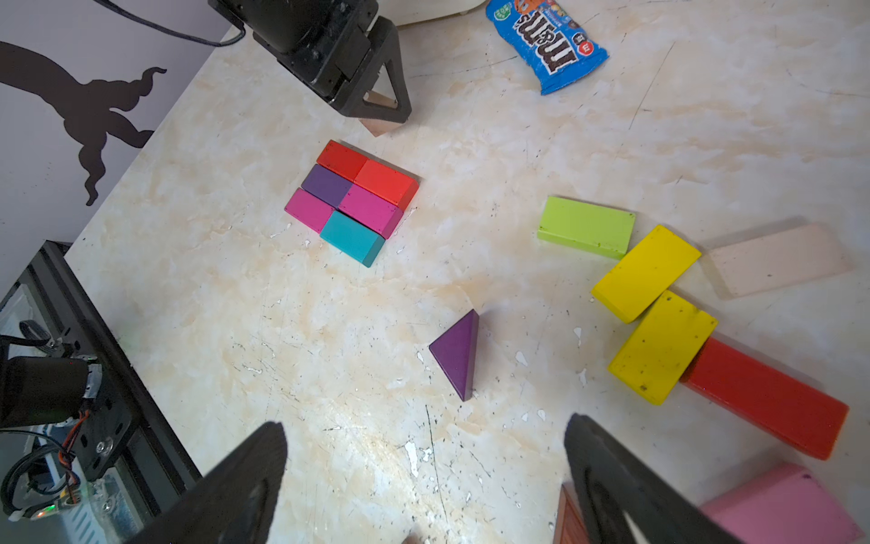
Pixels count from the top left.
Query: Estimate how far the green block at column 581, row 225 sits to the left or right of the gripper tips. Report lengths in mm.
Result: About 114 millimeters right.
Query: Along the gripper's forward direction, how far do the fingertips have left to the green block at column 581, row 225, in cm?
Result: It's 15.1 centimeters.
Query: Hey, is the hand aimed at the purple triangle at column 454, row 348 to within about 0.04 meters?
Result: No
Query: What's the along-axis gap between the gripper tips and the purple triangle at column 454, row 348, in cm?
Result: 10.3 centimeters ahead.
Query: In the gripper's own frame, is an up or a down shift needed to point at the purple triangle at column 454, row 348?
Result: Go down.
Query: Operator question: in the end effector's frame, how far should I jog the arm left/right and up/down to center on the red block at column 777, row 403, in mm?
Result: Move 190 millimeters right and 50 millimeters down.
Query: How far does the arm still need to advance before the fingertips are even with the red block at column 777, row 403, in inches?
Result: 2.1 inches more.
